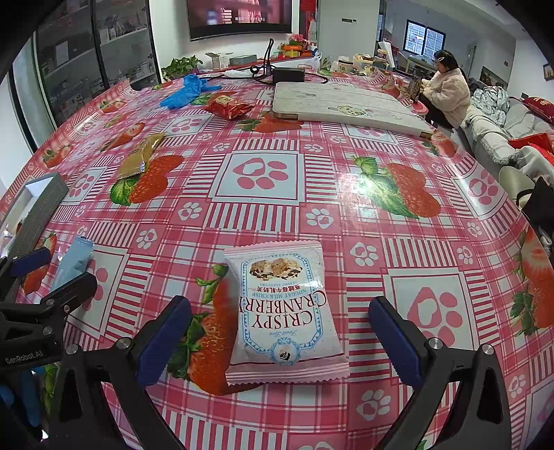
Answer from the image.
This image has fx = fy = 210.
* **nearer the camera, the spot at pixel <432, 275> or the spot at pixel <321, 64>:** the spot at pixel <432, 275>
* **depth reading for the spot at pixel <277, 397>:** 8.3cm
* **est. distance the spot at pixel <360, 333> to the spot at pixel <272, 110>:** 28.8cm
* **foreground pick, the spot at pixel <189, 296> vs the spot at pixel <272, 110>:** the spot at pixel <189, 296>
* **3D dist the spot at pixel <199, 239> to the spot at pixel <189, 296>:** 4.0cm
